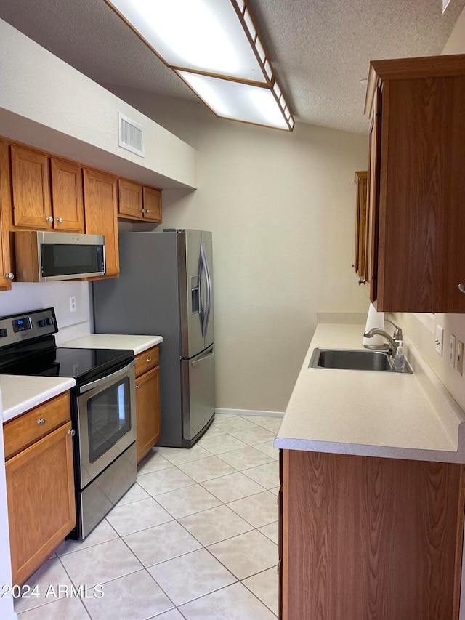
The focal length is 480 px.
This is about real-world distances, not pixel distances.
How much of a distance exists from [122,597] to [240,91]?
2.77 meters

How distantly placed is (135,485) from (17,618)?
122 cm

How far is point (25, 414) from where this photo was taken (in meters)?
2.05

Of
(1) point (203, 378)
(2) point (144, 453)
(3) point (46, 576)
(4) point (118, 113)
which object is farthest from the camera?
(1) point (203, 378)

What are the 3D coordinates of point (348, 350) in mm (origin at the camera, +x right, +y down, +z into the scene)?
(721, 253, 3012)

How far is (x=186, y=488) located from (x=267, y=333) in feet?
5.44

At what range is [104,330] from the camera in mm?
3762

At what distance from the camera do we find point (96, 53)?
317 cm

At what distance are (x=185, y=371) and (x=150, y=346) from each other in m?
0.39

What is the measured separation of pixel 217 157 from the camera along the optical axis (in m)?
4.21

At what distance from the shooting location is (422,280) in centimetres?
147

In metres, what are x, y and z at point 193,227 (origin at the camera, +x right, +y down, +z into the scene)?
(-0.35, -0.74, 4.32)

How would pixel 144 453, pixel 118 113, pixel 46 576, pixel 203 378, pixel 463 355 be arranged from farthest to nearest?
1. pixel 203 378
2. pixel 144 453
3. pixel 118 113
4. pixel 46 576
5. pixel 463 355

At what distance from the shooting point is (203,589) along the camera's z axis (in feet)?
7.03

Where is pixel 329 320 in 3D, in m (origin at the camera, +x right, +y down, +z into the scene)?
(0.83, 0.09, 4.14)

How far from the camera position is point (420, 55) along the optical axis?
2.12 m

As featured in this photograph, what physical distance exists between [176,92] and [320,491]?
136 inches

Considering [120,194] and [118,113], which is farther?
[120,194]

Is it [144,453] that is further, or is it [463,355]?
[144,453]

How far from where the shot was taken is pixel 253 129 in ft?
13.5

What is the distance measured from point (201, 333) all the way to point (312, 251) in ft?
3.87

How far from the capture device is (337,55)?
225cm

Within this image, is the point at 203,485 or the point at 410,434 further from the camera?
the point at 203,485
